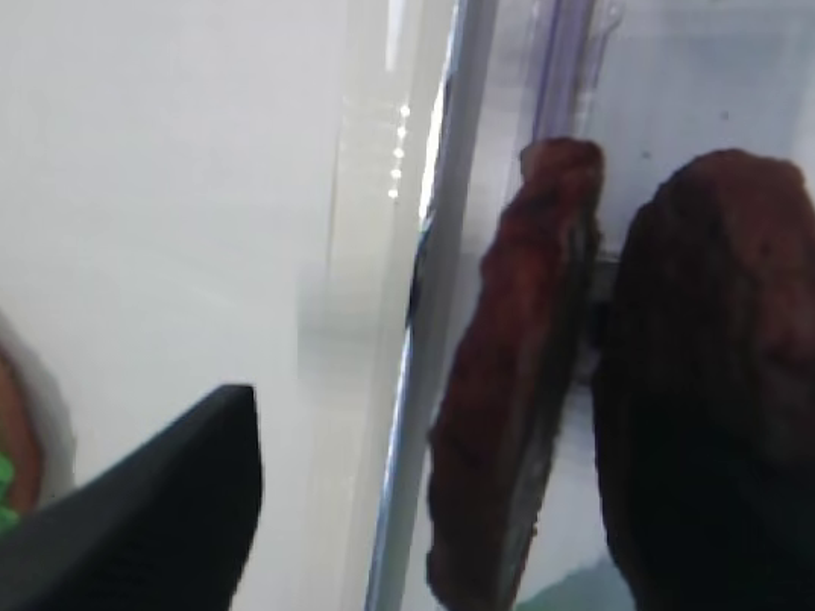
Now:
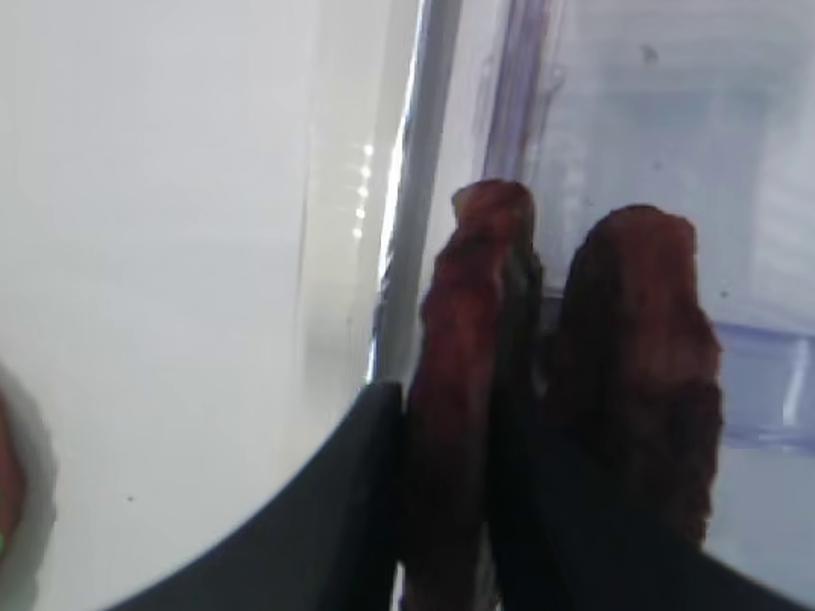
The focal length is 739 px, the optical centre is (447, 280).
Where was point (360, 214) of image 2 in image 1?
[395, 175]
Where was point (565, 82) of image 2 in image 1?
[622, 22]
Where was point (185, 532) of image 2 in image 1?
hidden
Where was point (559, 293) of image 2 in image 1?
[614, 257]
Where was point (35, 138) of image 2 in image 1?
[42, 88]
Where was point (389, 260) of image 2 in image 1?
[429, 220]
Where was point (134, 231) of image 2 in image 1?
[152, 189]
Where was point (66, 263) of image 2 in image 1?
[79, 224]
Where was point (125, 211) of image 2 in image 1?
[141, 168]
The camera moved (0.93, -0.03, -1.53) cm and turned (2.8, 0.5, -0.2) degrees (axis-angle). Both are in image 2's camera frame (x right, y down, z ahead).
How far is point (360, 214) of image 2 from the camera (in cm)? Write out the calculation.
Match in image 1: (395, 175)
Lens distortion: small
Without the rotation = (395, 175) rotated by (-2.8, -0.5, 0.2) degrees = (389, 211)
Parallax in x = 389 − 360 = 29 px
Pixels from centre = 389 − 447 = -58 px
Depth = (focal length × move right − pixels from centre × move ahead) ÷ parallax = (739 × 0.93 − (-58) × (-1.53)) ÷ 29 = (687.27 − 88.74) ÷ 29 = 598.53 ÷ 29 = 20.6 cm
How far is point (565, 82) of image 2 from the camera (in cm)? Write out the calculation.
Match in image 1: (622, 22)
Lens distortion: small
Without the rotation = (622, 22) rotated by (-2.8, -0.5, 0.2) degrees = (613, 63)
Parallax in x = 613 − 565 = 48 px
Pixels from centre = 613 − 447 = 166 px
Depth = (focal length × move right − pixels from centre × move ahead) ÷ parallax = (739 × 0.93 − 166 × (-1.53)) ÷ 48 = (687.27 − (-253.98)) ÷ 48 = 941.25 ÷ 48 = 19.6 cm
